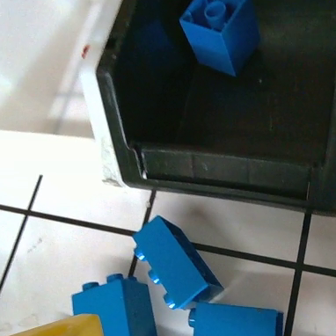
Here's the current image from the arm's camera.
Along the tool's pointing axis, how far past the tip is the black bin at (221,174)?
The along-axis distance from the fingertips to the black bin at (221,174) works out to 97 millimeters.
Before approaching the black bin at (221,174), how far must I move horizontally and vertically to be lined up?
You point straight at the black bin at (221,174) after moving 3 millimeters to the right and 6 millimeters up.
